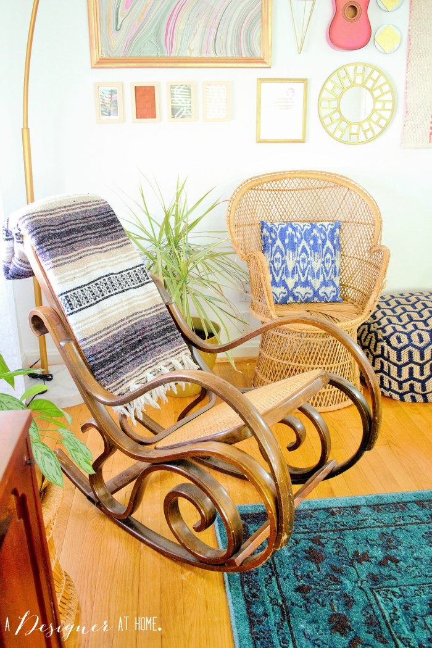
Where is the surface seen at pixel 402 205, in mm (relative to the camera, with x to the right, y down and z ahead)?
(1042, -659, 2990)

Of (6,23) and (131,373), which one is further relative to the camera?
(6,23)

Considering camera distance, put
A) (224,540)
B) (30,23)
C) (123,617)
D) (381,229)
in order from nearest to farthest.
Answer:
(123,617) → (224,540) → (30,23) → (381,229)

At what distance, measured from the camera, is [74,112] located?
8.91ft

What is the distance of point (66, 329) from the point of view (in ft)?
5.44

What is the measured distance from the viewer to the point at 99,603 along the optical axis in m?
1.50

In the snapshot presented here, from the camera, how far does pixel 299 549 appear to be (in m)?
1.68

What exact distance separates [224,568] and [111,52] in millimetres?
2385

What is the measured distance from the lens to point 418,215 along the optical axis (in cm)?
302

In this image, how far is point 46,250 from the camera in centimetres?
166

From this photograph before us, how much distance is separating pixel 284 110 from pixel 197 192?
62cm

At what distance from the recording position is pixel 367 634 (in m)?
1.40

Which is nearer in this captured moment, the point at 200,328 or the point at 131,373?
the point at 131,373

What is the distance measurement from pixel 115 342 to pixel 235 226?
3.80ft

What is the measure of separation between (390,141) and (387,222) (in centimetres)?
43

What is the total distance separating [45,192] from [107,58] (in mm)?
736

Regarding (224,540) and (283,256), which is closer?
(224,540)

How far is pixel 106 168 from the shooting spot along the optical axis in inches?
111

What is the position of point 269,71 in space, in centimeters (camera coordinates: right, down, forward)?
(27, -129, 274)

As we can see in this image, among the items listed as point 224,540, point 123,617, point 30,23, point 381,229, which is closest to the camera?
point 123,617

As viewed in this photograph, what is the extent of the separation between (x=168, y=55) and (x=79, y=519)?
2191 mm

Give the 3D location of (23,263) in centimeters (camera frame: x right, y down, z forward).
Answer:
(-63, -20, 175)

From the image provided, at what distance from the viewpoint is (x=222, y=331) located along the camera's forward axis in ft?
10.1
